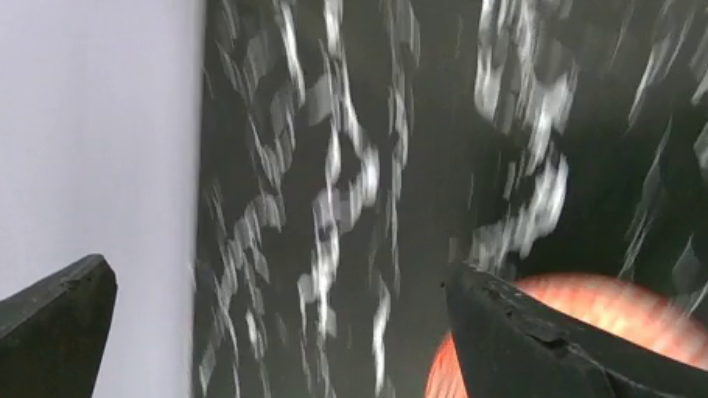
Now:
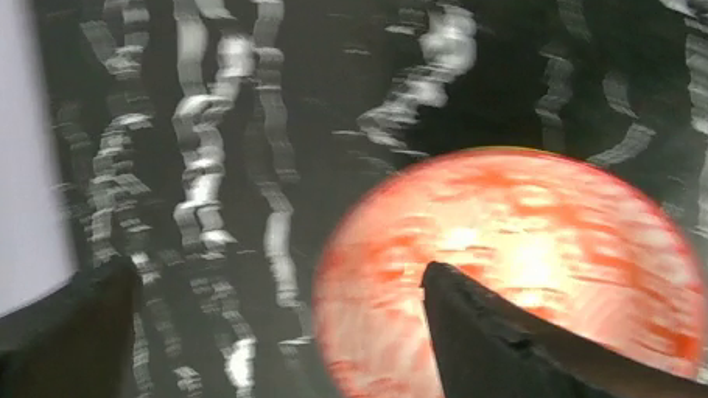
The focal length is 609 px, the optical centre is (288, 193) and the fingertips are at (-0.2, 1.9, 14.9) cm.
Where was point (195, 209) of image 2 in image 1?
[306, 305]
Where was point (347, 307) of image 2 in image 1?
out of view
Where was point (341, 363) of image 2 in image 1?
out of view
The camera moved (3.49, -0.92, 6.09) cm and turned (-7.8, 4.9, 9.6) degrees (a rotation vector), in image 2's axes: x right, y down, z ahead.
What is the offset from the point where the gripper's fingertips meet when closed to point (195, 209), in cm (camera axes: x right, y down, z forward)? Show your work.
Match in image 1: (306, 305)
Lens distortion: small
Without the rotation = (306, 305) rotated by (7.8, -4.9, -9.6) degrees = (265, 221)
Disparity in x = 265 − 195 = 70 px
Pixels from centre = 265 − 288 = -23 px
Depth = (focal length × move right − pixels from centre × move ahead) ÷ disparity = (609 × 3.49 − (-23) × 6.09) ÷ 70 = (2125.41 − (-140.07)) ÷ 70 = 2265.48 ÷ 70 = 32.4 cm
Right of the camera = (x − centre x) × depth ÷ focal length = (195 − 288) × 32.4 ÷ 609 = -4.9 cm
Down from the camera = (y − centre y) × depth ÷ focal length = (209 − 193) × 32.4 ÷ 609 = 0.9 cm
Offset = (right, down, depth) − fingertips = (-4.9, 0.9, 32.4) − (-0.2, 1.9, 14.9) = (-4.7, -1.0, 17.5) cm
Between the fingers? no
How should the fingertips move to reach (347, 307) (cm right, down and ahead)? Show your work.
Match in image 1: out of view, so can't triangulate
Depth ≈ 21.8 cm
Right of the camera = (x − centre x) × depth ÷ focal length = (347 − 288) × 21.8 ÷ 609 = 2.1 cm
Down from the camera = (y − centre y) × depth ÷ focal length = (307 − 193) × 21.8 ÷ 609 = 4.1 cm
Offset = (right, down, depth) − fingertips = (2.1, 4.1, 21.8) − (-0.2, 1.9, 14.9) = (2.3, 2.2, 6.9) cm
Between the fingers? no
